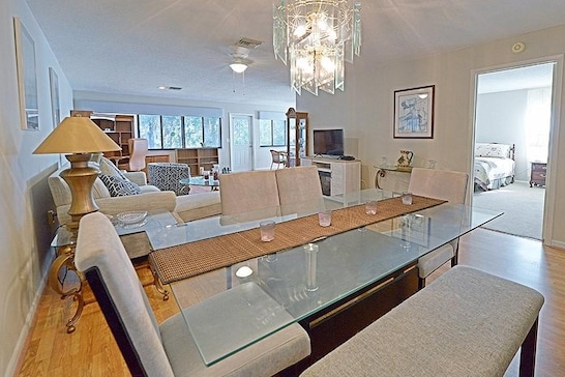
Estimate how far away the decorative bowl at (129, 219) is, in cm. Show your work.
Endpoints: (116, 218), (147, 215)
Real span ≈ 22.7 cm
Span in pixels = √((147 − 116)² + (218 − 215)²) = 31 px
Focal length ≈ 300 px
Distance from the camera = focal length × real span / span in pixels = 300 × 22.7 / 31 = 219.7 cm
